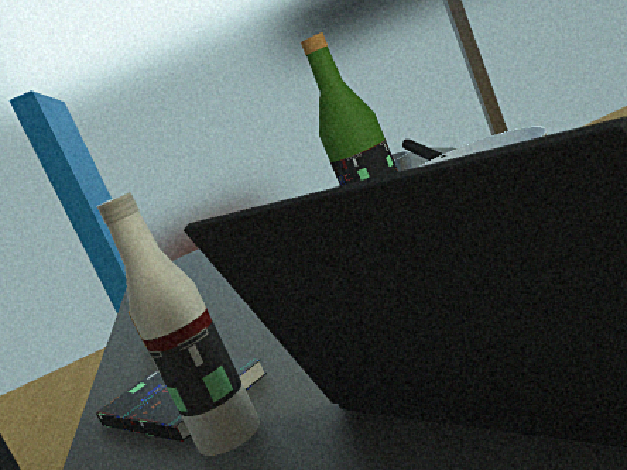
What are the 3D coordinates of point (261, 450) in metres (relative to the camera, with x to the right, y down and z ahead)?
(-0.042, 0.176, 0.549)

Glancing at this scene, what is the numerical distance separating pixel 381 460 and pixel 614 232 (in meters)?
0.253

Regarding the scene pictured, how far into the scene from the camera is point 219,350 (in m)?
0.573

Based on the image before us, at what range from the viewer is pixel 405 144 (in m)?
1.352

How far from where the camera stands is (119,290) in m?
2.518

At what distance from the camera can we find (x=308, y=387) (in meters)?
0.629

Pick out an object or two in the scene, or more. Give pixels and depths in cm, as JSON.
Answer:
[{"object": "bottle", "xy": [180, 336], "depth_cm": 55.0}, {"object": "laptop", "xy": [500, 294], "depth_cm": 35.0}]

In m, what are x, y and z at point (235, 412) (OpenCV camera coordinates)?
(-0.067, 0.151, 0.573)

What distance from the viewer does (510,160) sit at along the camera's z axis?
0.287 m

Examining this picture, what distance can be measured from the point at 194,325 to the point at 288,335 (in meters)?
0.090

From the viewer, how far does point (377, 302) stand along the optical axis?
41.7cm

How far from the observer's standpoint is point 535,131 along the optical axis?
1108mm

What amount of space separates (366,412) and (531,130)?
72.9 cm

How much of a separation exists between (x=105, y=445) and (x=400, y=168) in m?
0.539

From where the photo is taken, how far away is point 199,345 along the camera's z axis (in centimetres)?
55.8
